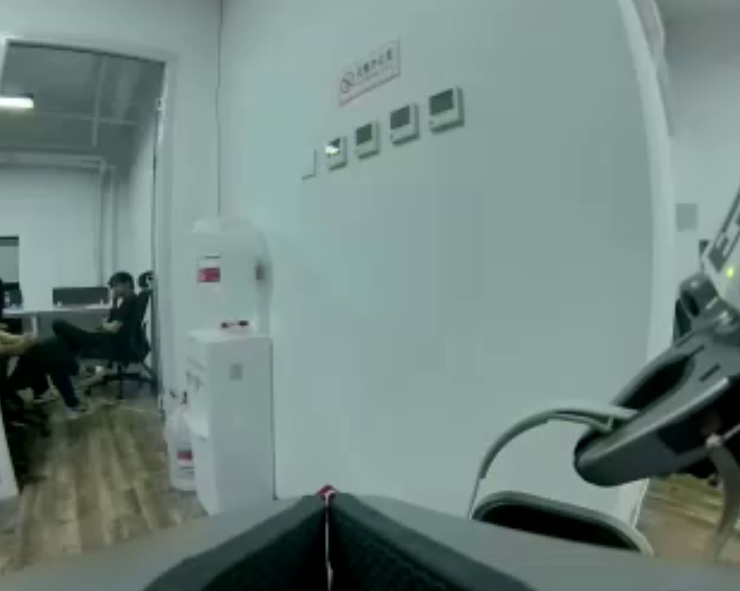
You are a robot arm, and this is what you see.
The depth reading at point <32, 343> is 6.2 feet.
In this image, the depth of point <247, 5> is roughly 5.1 feet.
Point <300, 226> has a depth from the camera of 4.0 feet.
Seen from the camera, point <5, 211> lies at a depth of 11.1 feet.
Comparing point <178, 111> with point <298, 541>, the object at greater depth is point <178, 111>.
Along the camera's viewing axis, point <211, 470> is 4.1 feet out.
